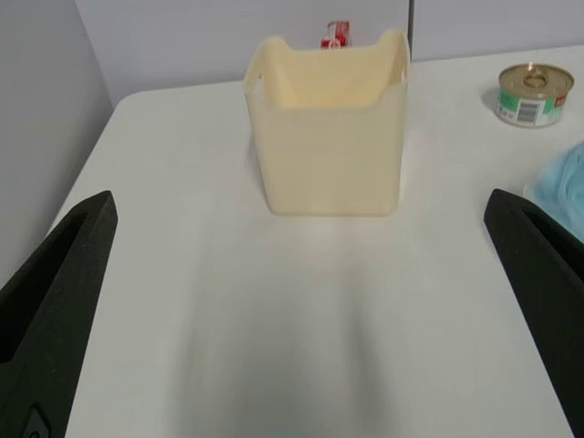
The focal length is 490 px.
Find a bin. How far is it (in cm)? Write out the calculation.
Location: (325, 94)
Edges: (326, 49), (326, 215)
Apparent size = 215 - 49 = 166 px
Actual size ~ 13.7 cm
Depth = focal length * actual size / apparent size = 490 * 13.7 / 166 = 40.4 cm
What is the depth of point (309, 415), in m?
0.291
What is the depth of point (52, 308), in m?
0.082
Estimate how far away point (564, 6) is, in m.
0.562
